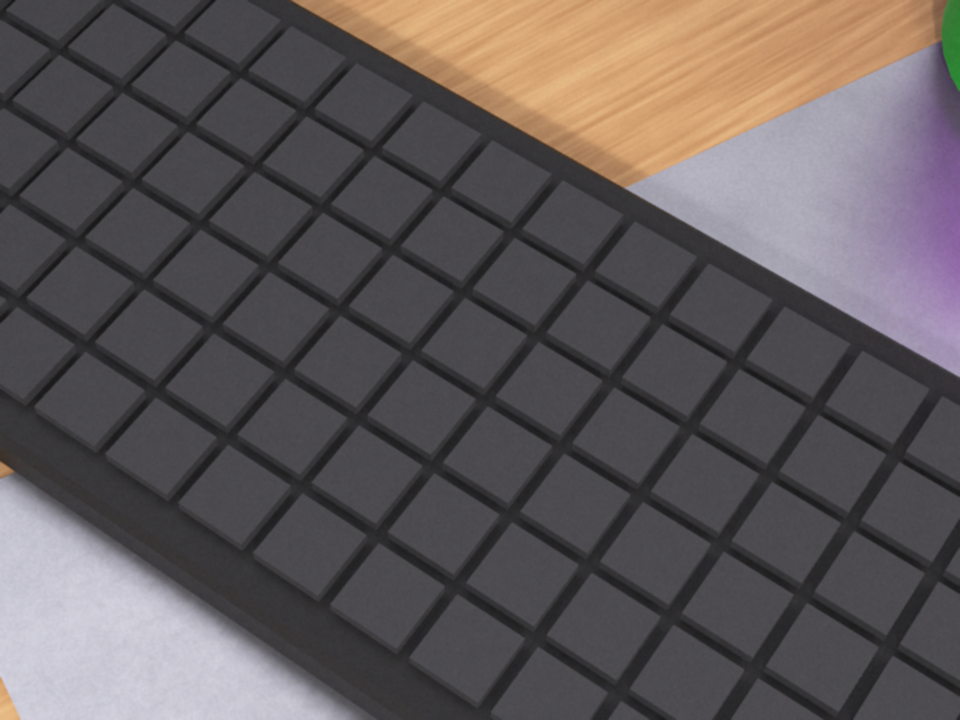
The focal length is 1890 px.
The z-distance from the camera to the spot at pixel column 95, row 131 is 42.4 centimetres.
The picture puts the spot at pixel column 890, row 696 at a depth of 36.0 centimetres.
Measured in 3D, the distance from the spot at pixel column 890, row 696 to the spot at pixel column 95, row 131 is 21.1 centimetres.
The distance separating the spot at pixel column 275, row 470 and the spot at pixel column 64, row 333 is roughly 5.6 centimetres.
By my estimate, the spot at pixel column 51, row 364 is 39.3 centimetres from the camera.
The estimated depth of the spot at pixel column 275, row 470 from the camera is 38.5 centimetres.
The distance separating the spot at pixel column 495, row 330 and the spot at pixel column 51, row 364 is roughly 9.3 centimetres.
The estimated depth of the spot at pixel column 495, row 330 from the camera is 39.9 centimetres.
